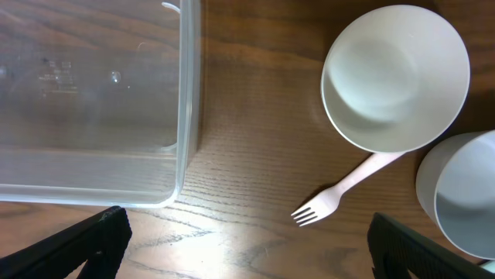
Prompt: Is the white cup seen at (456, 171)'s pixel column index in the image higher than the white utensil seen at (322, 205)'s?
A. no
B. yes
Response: B

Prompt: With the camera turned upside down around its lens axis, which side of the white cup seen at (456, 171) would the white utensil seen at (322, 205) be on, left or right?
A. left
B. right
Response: B

